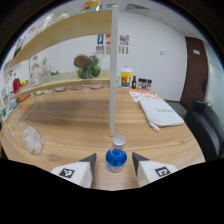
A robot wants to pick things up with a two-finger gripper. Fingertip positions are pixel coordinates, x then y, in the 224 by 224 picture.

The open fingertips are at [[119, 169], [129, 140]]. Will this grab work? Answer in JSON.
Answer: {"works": true}

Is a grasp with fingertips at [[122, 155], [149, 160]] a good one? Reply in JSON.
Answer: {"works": false, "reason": "finger_hits_object"}

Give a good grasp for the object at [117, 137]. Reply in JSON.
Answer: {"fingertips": [[105, 151], [127, 152]]}

